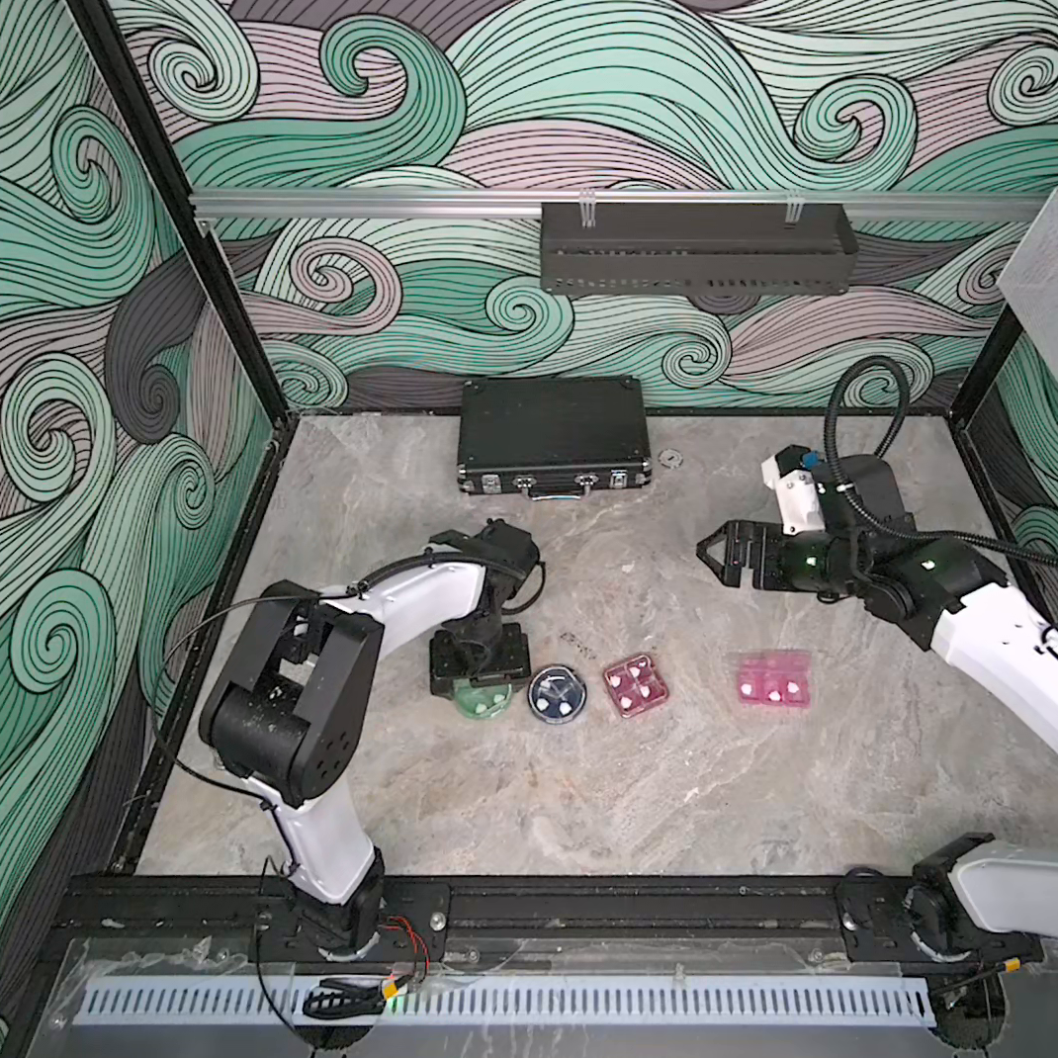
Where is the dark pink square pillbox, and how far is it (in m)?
(635, 684), 0.910 m
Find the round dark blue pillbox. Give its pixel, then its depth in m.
(556, 693), 0.901 m
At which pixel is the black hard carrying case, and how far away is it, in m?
(567, 440), 1.131 m
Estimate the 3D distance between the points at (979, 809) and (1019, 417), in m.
0.602
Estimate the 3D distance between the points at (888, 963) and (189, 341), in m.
1.140
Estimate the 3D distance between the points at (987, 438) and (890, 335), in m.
0.248
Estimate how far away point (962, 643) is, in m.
0.527
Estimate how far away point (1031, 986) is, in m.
0.715
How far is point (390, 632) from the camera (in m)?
0.547
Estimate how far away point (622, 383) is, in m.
1.204
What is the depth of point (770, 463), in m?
0.748
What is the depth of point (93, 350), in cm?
82.4
